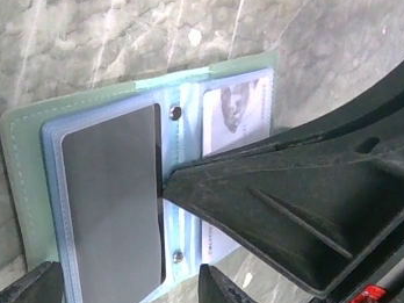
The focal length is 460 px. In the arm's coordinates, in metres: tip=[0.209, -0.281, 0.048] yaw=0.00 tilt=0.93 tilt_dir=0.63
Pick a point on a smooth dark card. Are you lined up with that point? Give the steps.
Smooth dark card: at (111, 211)
Spot straight below the gripper: (85, 247)
Gap right in the image: about 0.014 m
Gap up in the image: about 0.010 m
Image right, in the arm's axes = (cos(yaw), sin(yaw)) = (cos(0.00), sin(0.00)) = (1.000, 0.000)
Image up, in the arm's axes = (-sin(yaw), cos(yaw)) = (0.000, 1.000)
Move = gap right * image right + gap up * image up = 0.014 * (1.000, 0.000) + 0.010 * (0.000, 1.000) = (0.014, 0.010) m
New position = tip + move = (0.209, -0.281) + (0.014, 0.010) = (0.223, -0.271) m
Length of the move = sqrt(0.014^2 + 0.010^2) = 0.017 m
Lined up (within 0.02 m)? 0.017 < 0.02, so yes
